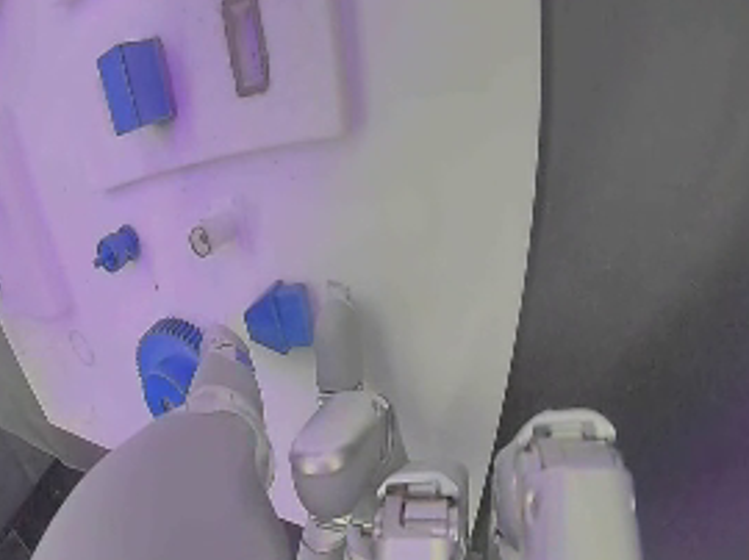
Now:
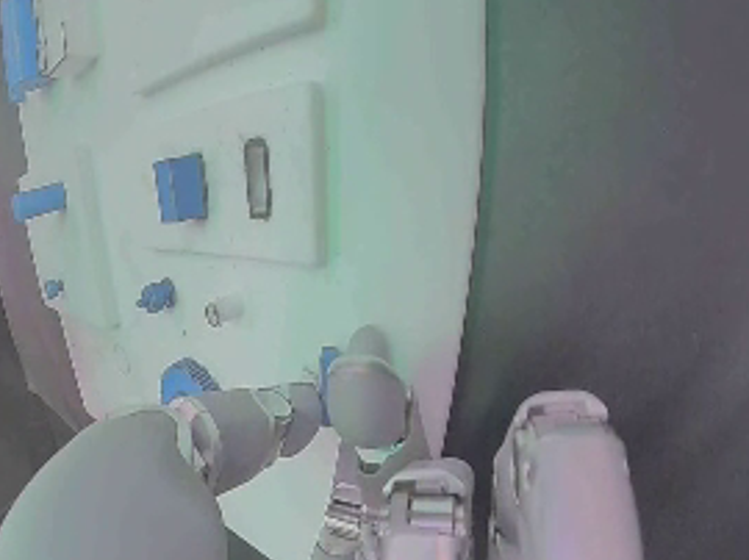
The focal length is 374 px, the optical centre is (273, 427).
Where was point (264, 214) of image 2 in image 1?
[260, 86]
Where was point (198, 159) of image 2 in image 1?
[155, 45]
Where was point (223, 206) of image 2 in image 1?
[198, 95]
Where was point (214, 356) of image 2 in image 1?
[203, 303]
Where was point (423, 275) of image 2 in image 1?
[486, 120]
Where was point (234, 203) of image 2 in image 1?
[214, 86]
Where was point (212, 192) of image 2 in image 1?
[179, 83]
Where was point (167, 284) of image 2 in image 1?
[128, 231]
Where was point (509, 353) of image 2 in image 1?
[587, 204]
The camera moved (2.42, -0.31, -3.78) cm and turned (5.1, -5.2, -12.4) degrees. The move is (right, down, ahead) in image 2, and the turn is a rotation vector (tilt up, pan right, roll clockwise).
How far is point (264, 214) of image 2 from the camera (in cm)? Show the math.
Same point in image 1: (260, 86)
Lens distortion: too large to triangulate
Depth ≈ 13.1 cm
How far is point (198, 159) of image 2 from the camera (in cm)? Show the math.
Same point in image 1: (155, 45)
Lens distortion: too large to triangulate
Depth ≈ 13.7 cm
